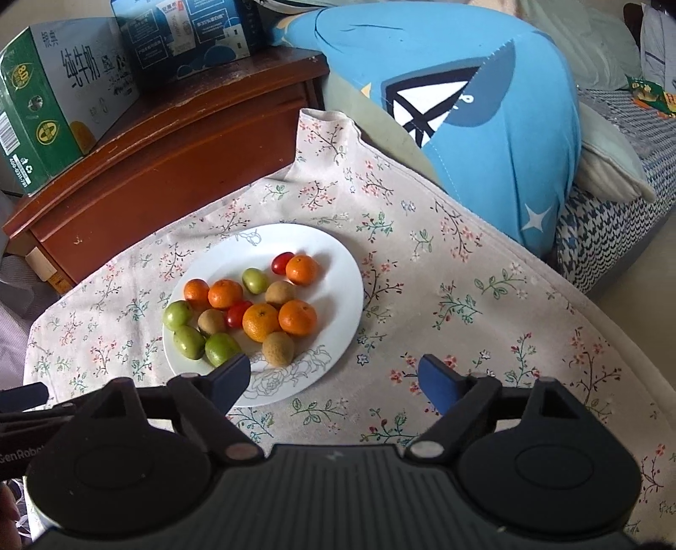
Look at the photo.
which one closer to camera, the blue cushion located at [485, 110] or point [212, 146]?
The blue cushion located at [485, 110]

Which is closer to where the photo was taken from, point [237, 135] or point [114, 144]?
Point [114, 144]

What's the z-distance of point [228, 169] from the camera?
38.3 centimetres

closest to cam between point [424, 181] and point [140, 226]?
Point [424, 181]

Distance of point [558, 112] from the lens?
12.5 centimetres

